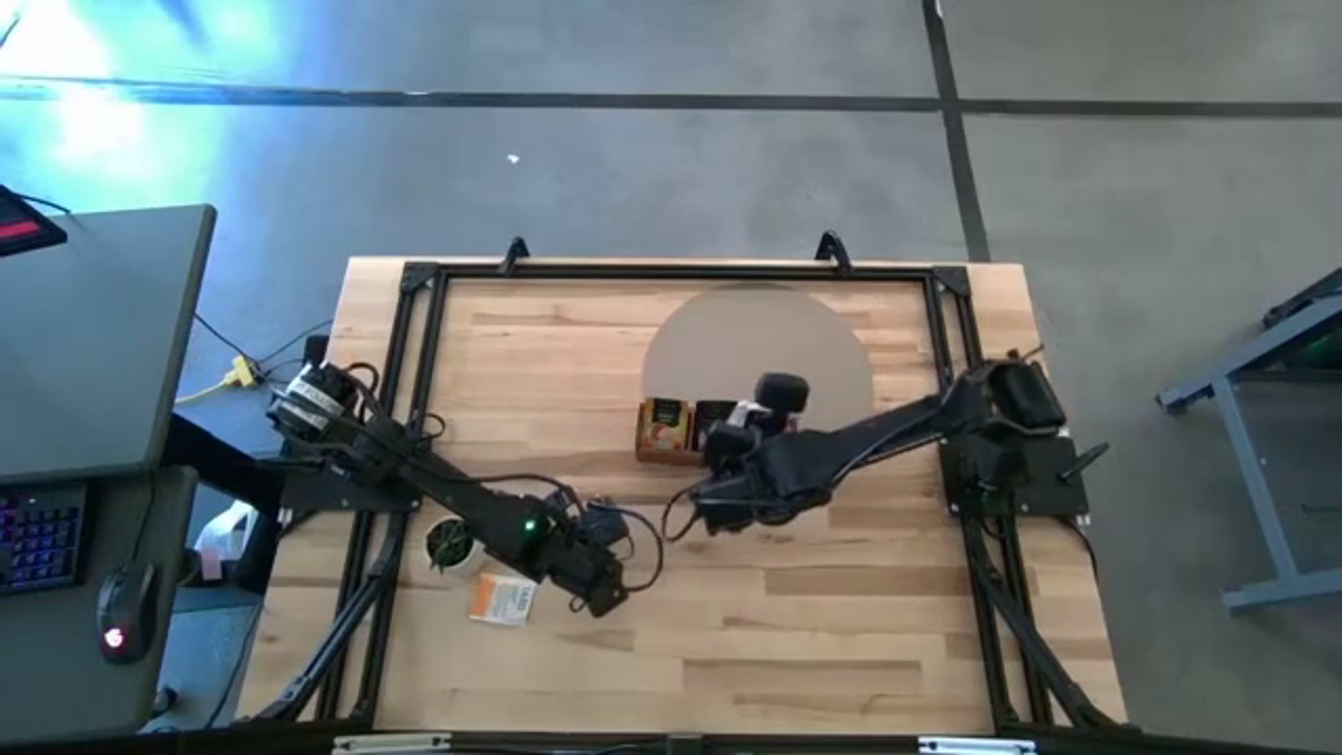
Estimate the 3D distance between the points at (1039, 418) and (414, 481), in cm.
63.1
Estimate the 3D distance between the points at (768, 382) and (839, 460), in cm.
16.5
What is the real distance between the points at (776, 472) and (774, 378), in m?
0.161
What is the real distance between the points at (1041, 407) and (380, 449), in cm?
65.6
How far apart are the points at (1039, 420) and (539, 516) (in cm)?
53.6
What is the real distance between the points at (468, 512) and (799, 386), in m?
0.413
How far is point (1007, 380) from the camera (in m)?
0.687
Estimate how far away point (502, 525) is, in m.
0.732
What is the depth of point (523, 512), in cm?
74.6
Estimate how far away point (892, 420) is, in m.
0.673
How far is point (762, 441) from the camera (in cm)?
81.5
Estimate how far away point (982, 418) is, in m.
0.640
